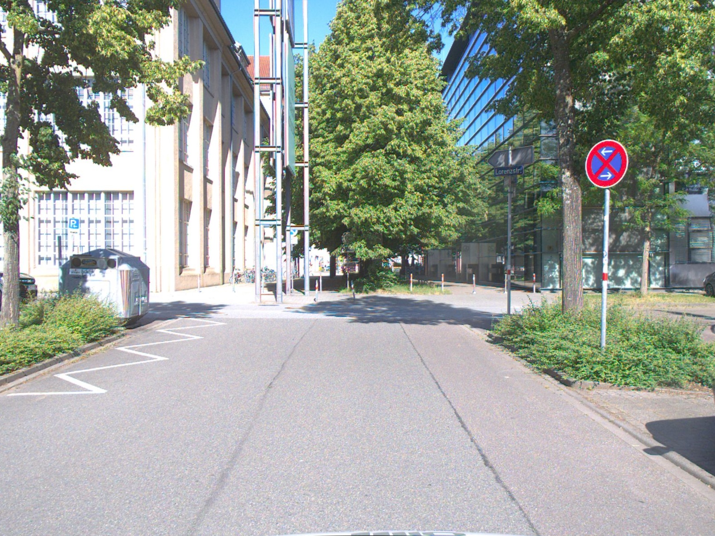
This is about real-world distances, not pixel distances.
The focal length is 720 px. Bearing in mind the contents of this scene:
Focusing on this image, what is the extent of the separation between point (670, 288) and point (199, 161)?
26.1 m

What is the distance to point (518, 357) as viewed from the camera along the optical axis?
452 inches

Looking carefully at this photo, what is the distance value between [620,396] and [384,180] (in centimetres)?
2312

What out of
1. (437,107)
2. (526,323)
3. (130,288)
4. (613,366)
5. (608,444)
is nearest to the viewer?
(608,444)

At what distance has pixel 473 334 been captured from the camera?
48.0 feet

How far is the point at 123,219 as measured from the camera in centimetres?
3537

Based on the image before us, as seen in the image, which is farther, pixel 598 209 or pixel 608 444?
pixel 598 209

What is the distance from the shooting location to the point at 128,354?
12129 mm

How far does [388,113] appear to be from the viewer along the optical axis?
99.9 feet

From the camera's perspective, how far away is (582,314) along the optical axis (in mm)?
11650

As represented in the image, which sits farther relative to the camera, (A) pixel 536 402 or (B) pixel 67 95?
(B) pixel 67 95

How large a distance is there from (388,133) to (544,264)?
10.4 metres

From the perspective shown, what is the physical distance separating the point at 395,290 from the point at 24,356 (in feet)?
83.4

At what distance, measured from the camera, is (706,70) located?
31.2 feet

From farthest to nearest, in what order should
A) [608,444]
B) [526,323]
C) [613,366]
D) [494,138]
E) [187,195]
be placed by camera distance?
[494,138] → [187,195] → [526,323] → [613,366] → [608,444]

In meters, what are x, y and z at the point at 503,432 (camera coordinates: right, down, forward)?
(1.34, 1.44, 6.60)

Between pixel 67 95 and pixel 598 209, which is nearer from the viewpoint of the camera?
pixel 67 95

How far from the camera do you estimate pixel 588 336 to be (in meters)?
9.97

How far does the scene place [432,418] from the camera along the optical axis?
23.6 ft

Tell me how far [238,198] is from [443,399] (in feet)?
175

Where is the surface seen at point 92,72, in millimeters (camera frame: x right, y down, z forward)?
(-4150, -2918, 11365)

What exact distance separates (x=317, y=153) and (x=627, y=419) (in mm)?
29736

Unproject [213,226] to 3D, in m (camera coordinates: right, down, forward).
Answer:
(-9.40, -2.60, 47.28)
